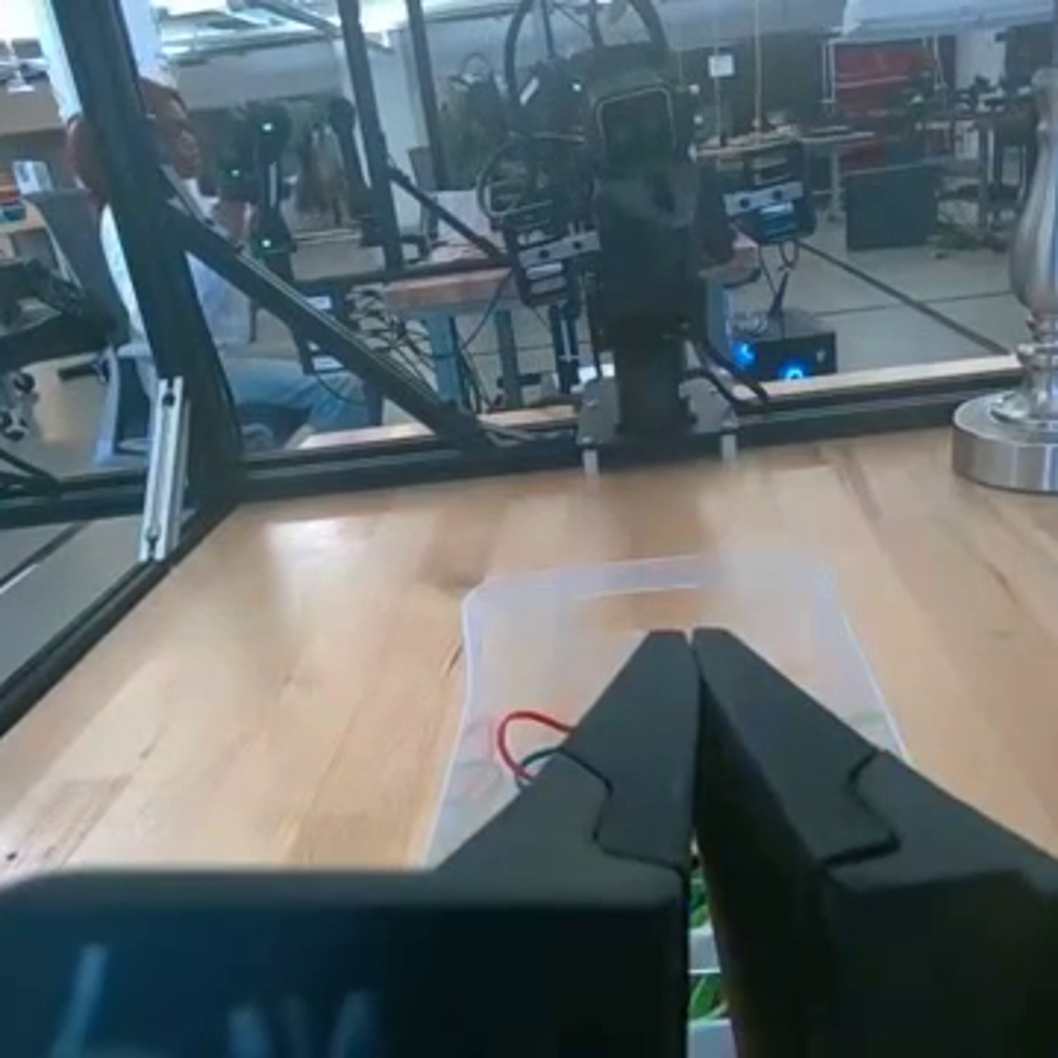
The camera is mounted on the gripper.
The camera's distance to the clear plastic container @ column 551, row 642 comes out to 50.2 cm.
